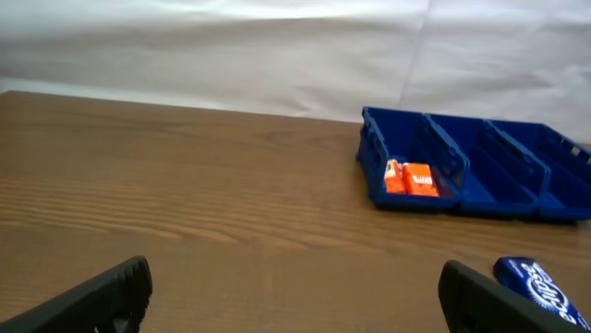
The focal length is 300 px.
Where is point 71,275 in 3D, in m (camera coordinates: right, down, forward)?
(-0.194, 0.096, 0.264)

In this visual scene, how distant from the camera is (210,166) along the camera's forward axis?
43.0 centimetres

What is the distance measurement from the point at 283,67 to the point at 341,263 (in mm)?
373

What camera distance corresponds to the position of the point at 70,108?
0.54 metres

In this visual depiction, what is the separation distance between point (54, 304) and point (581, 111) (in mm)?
810

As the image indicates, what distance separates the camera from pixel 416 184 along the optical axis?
1.249 feet

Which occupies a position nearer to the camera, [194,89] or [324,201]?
[324,201]

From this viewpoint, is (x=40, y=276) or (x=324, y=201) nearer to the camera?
(x=40, y=276)

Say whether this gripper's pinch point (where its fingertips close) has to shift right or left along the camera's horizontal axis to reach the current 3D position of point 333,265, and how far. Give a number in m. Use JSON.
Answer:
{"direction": "right", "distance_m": 0.045}

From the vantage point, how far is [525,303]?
67mm

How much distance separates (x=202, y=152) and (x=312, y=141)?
0.609 feet

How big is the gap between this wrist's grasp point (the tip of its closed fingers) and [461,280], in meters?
0.05

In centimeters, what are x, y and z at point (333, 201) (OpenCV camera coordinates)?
(5.8, 4.4, 38.8)

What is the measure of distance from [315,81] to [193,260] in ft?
1.28

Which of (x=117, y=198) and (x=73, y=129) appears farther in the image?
(x=73, y=129)

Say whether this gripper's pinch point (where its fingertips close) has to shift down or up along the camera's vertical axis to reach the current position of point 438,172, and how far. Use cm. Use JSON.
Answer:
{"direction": "up", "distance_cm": 2.9}

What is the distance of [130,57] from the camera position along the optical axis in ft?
1.78

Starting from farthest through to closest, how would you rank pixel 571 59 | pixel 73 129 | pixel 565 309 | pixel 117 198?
pixel 571 59 → pixel 73 129 → pixel 117 198 → pixel 565 309

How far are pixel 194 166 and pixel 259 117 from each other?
0.20 meters

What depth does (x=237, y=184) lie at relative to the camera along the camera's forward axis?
400mm

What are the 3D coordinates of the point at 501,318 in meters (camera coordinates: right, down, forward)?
(0.046, 0.033, 0.064)

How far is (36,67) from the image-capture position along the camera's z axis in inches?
22.05

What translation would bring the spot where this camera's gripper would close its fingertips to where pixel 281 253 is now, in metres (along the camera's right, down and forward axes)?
(-0.008, 0.053, 0.212)

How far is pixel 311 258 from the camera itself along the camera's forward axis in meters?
0.31

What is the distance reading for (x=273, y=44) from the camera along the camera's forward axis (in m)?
0.52

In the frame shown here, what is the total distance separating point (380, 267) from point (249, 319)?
0.463 ft

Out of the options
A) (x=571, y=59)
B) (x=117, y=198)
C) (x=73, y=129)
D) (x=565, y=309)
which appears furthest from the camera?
(x=571, y=59)
